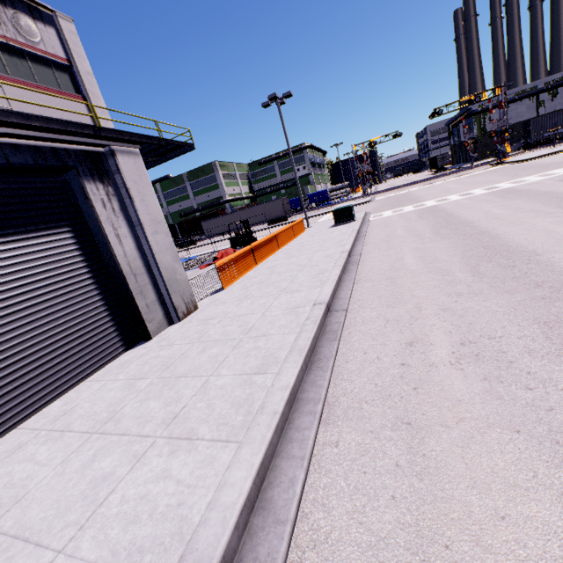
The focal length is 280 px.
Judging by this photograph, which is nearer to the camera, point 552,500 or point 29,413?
point 552,500

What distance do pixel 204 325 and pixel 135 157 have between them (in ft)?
16.2

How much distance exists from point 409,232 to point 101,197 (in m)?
11.4

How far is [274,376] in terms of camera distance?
422cm

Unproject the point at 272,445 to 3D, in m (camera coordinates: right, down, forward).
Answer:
(-0.10, 1.81, 3.10)

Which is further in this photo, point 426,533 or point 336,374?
point 336,374

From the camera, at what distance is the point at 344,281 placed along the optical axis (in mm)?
8203

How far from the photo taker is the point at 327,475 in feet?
9.16

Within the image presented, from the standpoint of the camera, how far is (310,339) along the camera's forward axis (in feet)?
16.3

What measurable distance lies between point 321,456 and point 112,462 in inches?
100

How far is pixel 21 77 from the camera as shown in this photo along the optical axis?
1297cm

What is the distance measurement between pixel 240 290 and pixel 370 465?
7451 millimetres

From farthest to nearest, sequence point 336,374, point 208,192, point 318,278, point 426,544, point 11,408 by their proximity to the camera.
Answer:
point 208,192
point 318,278
point 11,408
point 336,374
point 426,544

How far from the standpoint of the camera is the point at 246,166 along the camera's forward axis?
73.5 meters

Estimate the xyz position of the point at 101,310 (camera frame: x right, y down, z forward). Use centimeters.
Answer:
(-422, 67, 661)

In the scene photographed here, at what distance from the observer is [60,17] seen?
48.6ft

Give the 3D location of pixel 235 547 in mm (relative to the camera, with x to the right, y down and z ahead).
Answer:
(-375, 2162, 2287)

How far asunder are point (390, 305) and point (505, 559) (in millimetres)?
4406

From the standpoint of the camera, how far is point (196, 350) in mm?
5902

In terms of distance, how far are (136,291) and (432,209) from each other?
16.2m

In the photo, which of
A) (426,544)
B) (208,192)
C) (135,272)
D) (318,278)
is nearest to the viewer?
(426,544)

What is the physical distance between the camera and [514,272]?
5.89 metres

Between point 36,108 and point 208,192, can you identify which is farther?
point 208,192
